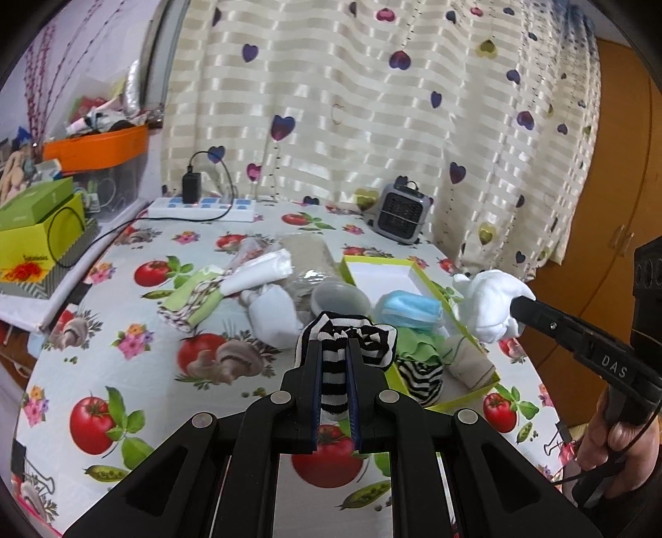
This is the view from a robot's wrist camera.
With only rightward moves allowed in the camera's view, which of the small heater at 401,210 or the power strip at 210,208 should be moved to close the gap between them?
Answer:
the power strip
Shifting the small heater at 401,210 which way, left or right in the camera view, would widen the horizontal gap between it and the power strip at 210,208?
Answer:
right
